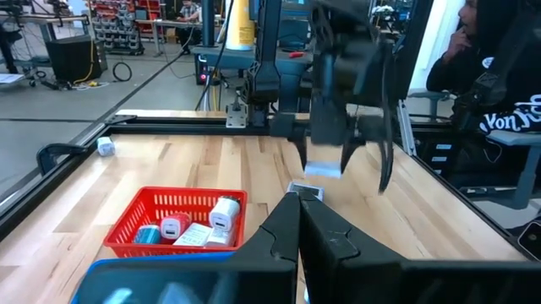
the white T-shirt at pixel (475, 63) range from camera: Can't see any white T-shirt
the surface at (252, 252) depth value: 6.0 cm
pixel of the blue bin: (161, 283)
